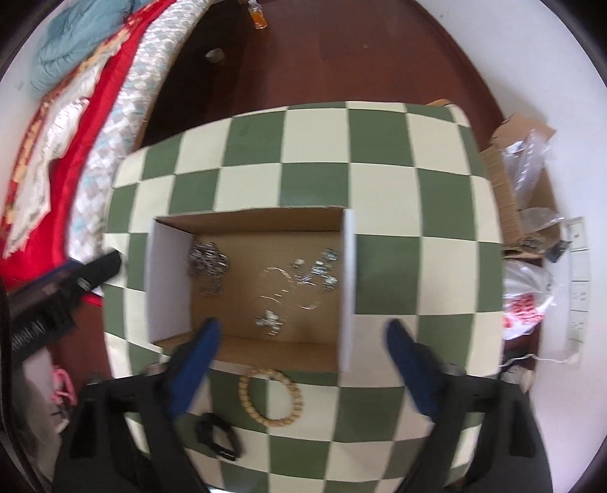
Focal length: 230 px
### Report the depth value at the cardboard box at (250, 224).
20.3 cm

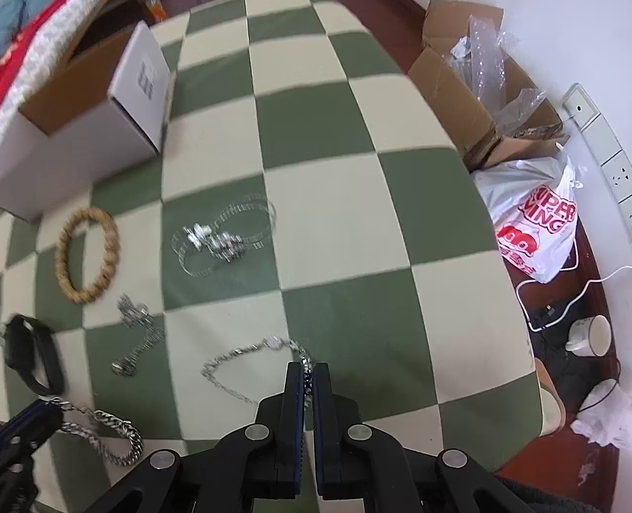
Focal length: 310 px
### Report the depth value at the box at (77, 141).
15.5 cm

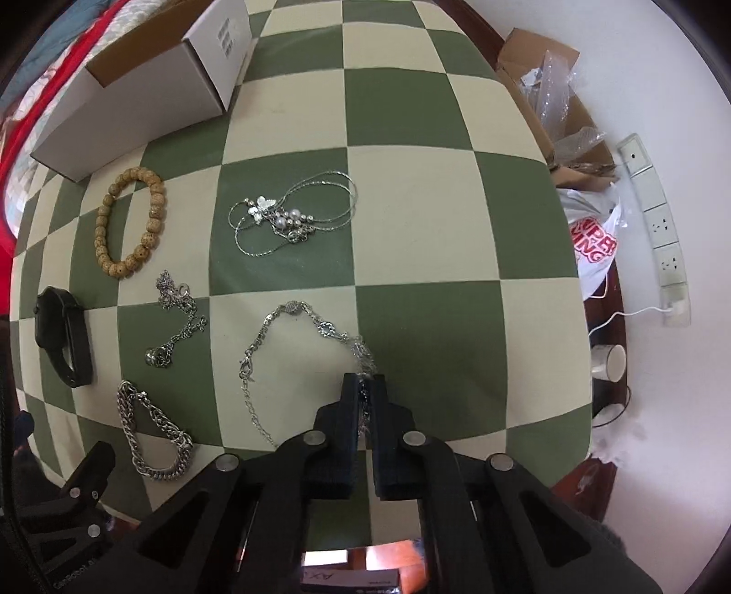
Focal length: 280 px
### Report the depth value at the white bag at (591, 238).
38.0 cm

